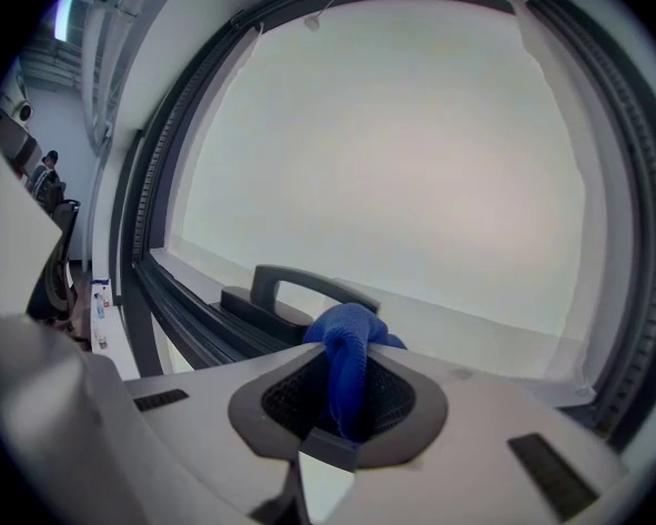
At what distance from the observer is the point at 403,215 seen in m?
0.139

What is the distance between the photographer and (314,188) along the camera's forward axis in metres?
0.173

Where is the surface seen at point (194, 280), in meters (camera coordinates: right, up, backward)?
(-0.211, -0.027, -0.229)

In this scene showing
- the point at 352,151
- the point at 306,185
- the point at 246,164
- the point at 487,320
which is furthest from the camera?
the point at 246,164

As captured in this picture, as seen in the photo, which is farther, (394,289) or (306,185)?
(306,185)

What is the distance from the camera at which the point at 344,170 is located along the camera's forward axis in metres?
0.159

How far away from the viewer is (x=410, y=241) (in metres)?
0.137

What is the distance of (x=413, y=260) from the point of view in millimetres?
136

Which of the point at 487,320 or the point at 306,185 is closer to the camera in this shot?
the point at 487,320

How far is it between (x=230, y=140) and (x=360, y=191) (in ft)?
0.881

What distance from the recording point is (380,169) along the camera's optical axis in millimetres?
145

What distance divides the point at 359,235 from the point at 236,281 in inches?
7.08

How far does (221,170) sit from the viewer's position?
9.65 inches

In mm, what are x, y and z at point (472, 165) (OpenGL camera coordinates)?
(131, 90, -110)

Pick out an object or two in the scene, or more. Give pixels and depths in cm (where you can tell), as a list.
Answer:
- black window handle (298, 291)
- blue cloth (347, 345): 8.2 cm

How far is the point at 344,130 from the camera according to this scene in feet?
0.518

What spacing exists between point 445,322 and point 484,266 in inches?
2.39

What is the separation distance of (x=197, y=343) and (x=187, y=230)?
0.884ft
